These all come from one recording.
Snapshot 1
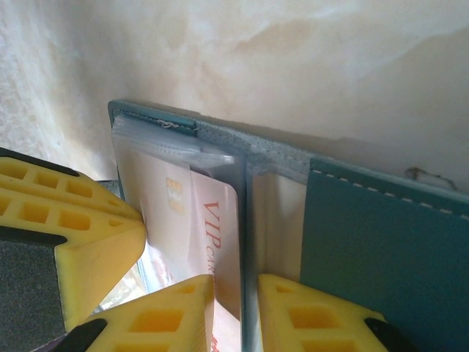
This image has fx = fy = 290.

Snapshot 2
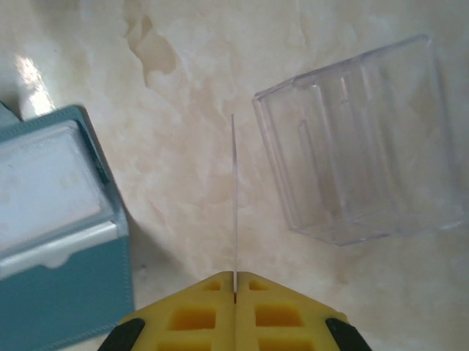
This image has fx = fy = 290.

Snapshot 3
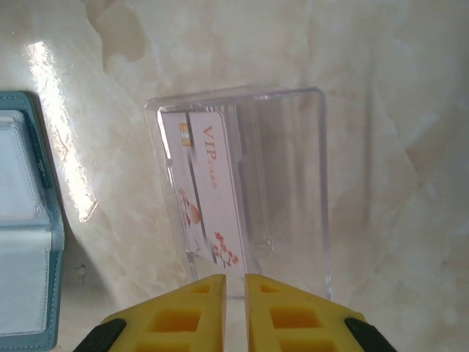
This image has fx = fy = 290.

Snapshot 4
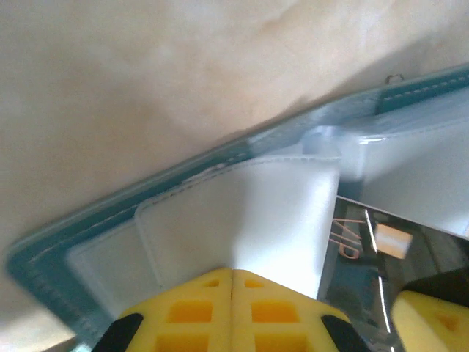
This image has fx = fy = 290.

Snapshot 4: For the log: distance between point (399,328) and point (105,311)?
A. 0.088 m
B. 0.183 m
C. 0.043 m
A. 0.088 m
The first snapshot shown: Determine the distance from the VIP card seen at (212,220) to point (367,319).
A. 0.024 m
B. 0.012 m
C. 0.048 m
C. 0.048 m
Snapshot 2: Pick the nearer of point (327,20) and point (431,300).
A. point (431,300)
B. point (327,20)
B. point (327,20)
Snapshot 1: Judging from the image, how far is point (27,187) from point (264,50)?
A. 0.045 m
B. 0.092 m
B. 0.092 m
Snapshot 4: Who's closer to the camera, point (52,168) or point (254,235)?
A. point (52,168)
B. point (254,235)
A. point (52,168)
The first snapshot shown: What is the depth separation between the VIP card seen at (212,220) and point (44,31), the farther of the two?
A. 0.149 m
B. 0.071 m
B. 0.071 m
